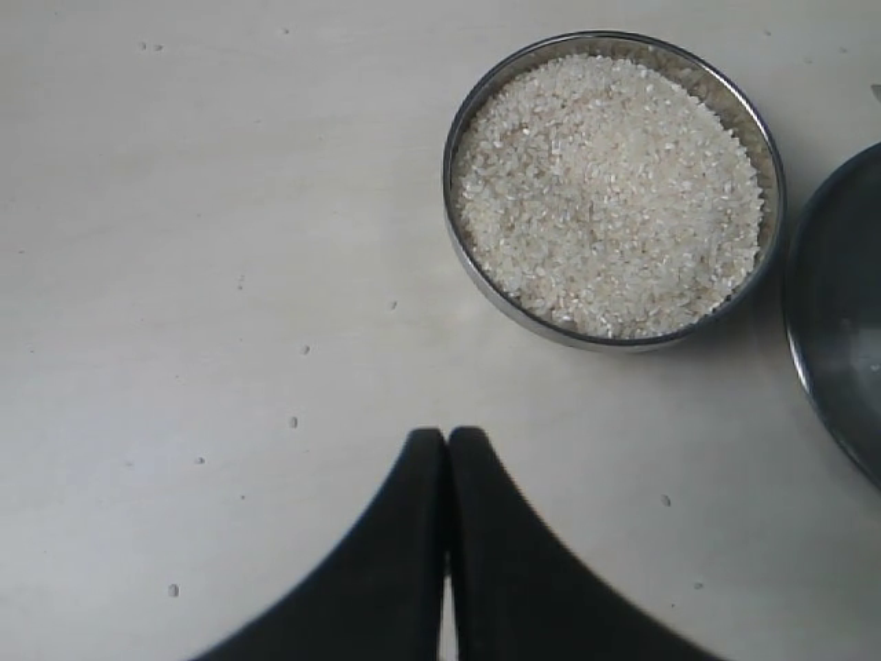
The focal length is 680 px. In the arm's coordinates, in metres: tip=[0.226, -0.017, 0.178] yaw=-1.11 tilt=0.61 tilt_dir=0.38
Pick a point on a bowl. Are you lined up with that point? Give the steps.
Bowl: pixel (675, 62)
Where the gripper would land if it went straight down: (418, 475)
Error right in the image ≈ 0.107 m
Error up in the image ≈ 0.172 m
Image right, in the arm's axes = (cos(yaw), sin(yaw)) = (cos(-1.11), sin(-1.11)) = (0.445, -0.896)
Image up, in the arm's axes = (-sin(yaw), cos(yaw)) = (0.896, 0.445)
Move = error right × image right + error up × image up = 0.107 × (0.445, -0.896) + 0.172 × (0.896, 0.445) = (0.202, -0.019) m
Target = tip + move = (0.226, -0.017) + (0.202, -0.019) = (0.428, -0.036) m
Distance to move = √(0.202² + (-0.019)²) = 0.203 m
Lined up (within 0.02 m)? 0.203 ≥ 0.02, so no
